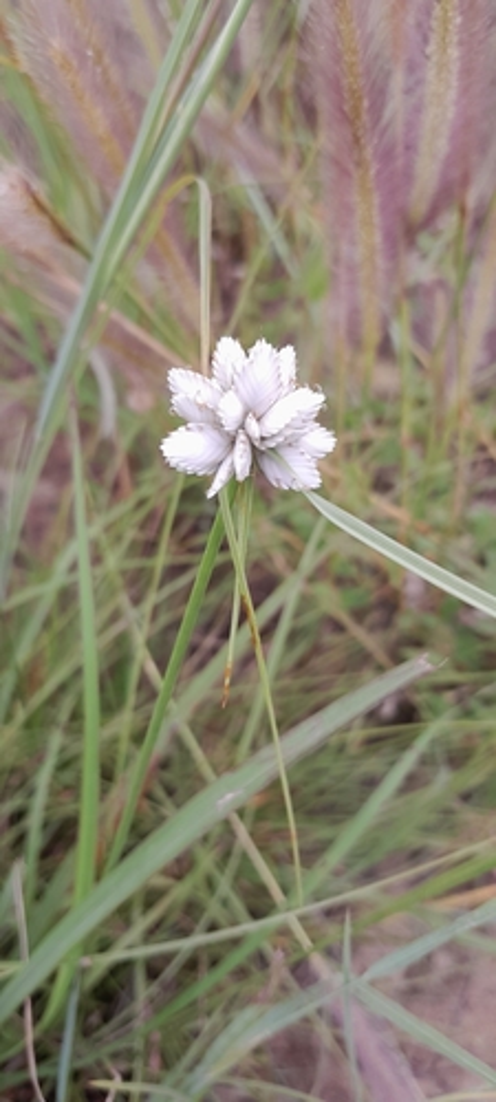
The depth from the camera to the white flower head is fourteen centimetres.
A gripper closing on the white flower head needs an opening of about two centimetres.
